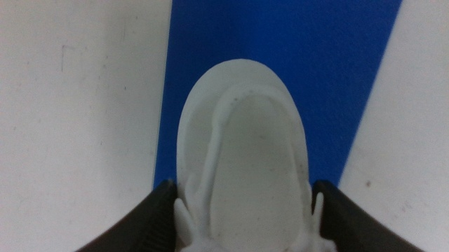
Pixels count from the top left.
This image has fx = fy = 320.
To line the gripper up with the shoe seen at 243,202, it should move 0.001 m to the right and 0.006 m up.
